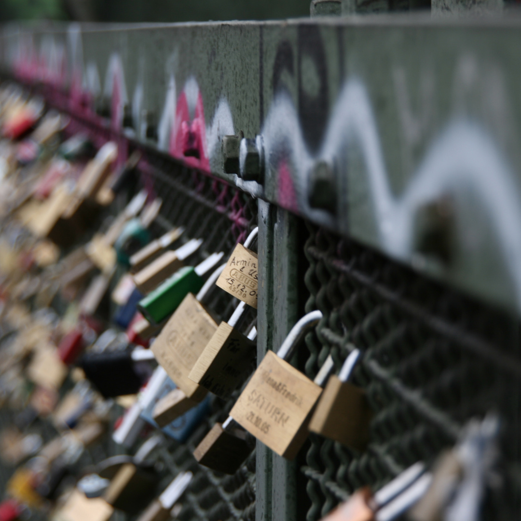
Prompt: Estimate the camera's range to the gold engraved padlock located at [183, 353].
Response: about 62.2 cm

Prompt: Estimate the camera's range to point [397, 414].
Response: about 48.7 cm

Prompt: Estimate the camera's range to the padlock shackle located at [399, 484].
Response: about 45.7 cm

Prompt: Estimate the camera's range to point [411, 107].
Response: about 42.7 cm

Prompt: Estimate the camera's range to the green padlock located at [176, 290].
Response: about 66.9 cm

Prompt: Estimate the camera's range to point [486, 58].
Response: about 38.8 cm

